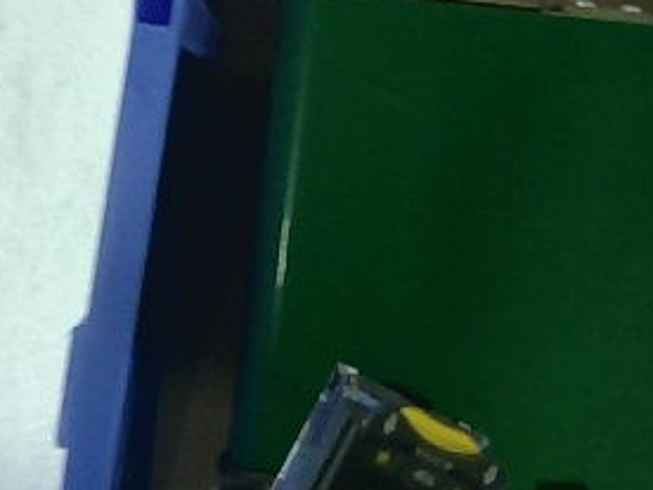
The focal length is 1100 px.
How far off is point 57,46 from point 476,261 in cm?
14.8

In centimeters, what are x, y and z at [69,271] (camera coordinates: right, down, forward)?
(-8.3, 0.8, 35.4)

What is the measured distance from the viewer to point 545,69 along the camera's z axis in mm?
312

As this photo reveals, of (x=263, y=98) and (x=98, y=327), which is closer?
(x=98, y=327)

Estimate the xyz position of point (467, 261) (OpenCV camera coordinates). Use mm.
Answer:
(40, 5, 317)

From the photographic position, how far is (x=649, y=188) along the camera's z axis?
12.50 inches

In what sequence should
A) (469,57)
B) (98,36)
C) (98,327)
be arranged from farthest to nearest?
(98,36), (469,57), (98,327)

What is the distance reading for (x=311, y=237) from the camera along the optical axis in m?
0.314

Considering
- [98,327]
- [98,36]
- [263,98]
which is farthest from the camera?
[263,98]

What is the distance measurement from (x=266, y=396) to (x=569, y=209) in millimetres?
102

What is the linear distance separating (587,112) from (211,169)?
0.134 meters

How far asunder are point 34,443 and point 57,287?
5.2 centimetres

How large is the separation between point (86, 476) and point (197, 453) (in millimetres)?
113

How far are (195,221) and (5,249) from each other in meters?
0.065

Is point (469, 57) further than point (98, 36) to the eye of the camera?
No

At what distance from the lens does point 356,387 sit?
0.214 metres

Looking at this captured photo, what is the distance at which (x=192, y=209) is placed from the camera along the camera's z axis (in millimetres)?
382

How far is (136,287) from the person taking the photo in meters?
0.280

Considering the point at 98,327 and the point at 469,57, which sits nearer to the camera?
the point at 98,327

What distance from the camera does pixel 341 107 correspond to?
310 mm

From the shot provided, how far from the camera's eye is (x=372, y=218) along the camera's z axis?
0.314 m

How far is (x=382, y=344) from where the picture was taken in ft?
1.045

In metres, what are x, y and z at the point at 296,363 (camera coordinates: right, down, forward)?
(-0.009, 0.034, 0.317)
